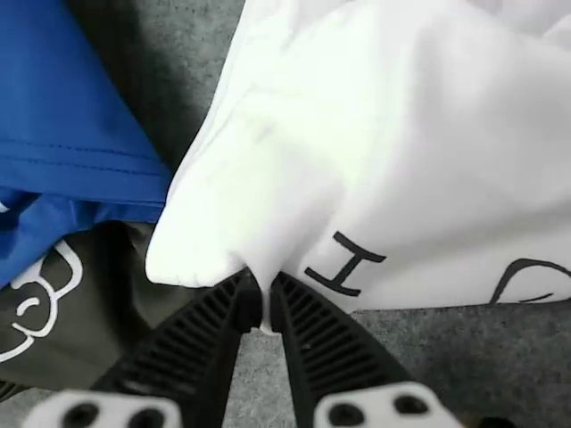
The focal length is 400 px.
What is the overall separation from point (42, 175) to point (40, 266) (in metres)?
0.045

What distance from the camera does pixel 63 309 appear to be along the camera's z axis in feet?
0.538

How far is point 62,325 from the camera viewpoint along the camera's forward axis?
0.542ft

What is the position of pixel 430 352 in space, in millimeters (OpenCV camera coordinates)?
(63, 59, 167)

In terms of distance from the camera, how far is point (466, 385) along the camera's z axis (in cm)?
16.5

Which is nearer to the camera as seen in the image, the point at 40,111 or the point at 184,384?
the point at 184,384

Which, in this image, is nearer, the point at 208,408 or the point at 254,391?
the point at 208,408

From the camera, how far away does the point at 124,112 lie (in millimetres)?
147

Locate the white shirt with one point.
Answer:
[374,152]

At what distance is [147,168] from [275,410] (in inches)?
4.76

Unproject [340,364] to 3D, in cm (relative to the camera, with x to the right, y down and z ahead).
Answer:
(1.4, 3.3, 8.7)

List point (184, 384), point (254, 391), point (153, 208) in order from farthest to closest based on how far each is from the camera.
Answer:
point (254, 391) > point (153, 208) > point (184, 384)

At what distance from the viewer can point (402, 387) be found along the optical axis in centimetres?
7.7

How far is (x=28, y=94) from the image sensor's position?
0.444 feet

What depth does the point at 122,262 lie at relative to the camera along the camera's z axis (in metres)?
0.174

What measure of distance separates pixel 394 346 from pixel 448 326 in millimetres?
23

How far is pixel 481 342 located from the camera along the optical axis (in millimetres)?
163

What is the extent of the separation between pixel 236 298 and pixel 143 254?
0.076 m
